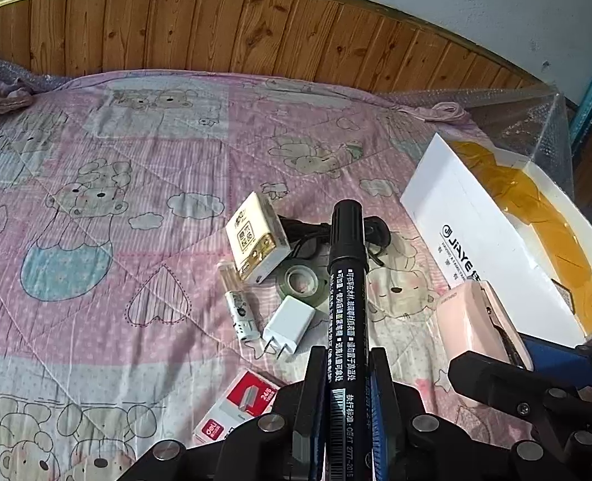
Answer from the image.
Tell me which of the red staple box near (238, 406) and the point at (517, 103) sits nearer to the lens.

The red staple box near (238, 406)

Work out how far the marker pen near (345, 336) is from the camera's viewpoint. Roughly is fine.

About 11 cm

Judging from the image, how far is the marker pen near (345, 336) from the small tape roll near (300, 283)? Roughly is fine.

About 23 cm

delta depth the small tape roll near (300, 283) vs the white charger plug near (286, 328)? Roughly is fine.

About 6 cm

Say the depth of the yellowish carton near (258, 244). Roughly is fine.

About 31 cm

